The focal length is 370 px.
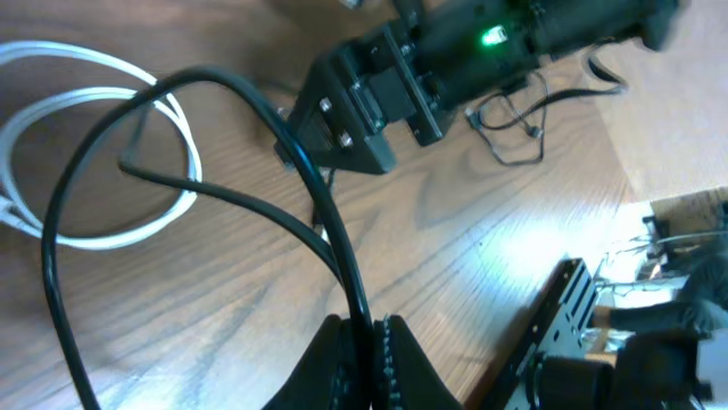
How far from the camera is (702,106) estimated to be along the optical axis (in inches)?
24.77

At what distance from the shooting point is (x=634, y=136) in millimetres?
709

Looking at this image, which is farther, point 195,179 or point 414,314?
point 414,314

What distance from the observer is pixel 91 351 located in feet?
0.601

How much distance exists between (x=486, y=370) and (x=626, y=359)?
118 millimetres

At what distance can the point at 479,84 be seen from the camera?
19.3 cm

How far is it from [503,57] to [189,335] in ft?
0.742

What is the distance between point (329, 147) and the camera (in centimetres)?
20.2

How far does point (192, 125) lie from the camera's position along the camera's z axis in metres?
0.237

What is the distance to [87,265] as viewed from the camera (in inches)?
7.46

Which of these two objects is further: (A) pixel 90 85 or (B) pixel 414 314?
(B) pixel 414 314

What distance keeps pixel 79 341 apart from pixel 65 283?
0.030m

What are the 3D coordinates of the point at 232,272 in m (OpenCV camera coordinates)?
(-0.085, 0.042, 0.234)

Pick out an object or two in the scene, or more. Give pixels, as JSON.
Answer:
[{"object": "black cable", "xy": [298, 154]}, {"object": "thin black cord", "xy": [518, 114]}]

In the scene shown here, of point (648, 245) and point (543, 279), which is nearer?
point (543, 279)

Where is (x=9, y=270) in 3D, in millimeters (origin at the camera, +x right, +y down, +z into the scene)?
(-168, 30, 172)

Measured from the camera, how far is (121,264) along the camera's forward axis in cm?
19.8

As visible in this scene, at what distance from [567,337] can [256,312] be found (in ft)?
1.153
